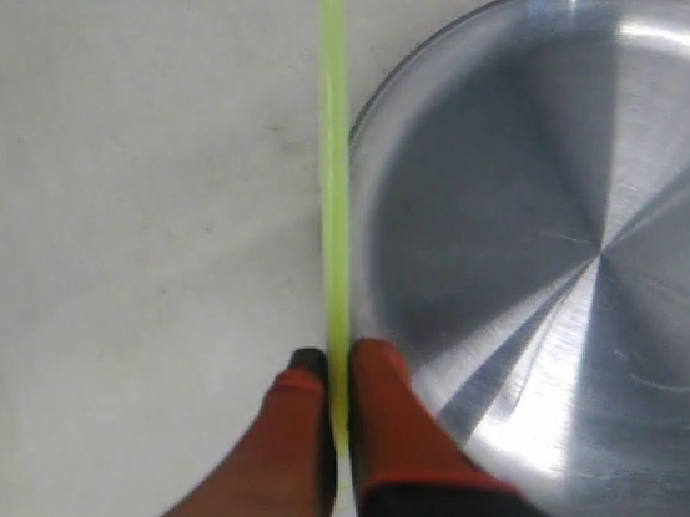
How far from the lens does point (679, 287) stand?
0.29 meters

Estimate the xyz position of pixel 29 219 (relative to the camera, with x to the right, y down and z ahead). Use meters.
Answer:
(-0.164, -0.020, 0.317)

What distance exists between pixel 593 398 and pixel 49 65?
32.1cm

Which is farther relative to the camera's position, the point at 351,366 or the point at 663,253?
the point at 663,253

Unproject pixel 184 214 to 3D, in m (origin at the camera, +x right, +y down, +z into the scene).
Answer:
(-0.082, -0.022, 0.310)

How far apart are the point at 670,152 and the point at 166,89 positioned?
0.821 ft

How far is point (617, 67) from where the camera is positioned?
11.51 inches

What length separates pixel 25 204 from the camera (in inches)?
12.54

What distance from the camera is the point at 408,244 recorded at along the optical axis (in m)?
0.29

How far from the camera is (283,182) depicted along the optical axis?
0.31 meters

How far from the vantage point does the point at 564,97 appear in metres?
0.29

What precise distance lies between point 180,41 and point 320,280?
148mm

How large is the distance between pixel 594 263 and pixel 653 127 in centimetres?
7.0

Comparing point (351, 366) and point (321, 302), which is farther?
point (321, 302)

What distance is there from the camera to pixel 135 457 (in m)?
0.30

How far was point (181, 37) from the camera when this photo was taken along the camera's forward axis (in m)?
0.32

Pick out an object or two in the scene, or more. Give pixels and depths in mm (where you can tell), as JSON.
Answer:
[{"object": "plate", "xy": [537, 204], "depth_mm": 292}, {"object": "stick", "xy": [333, 141]}]
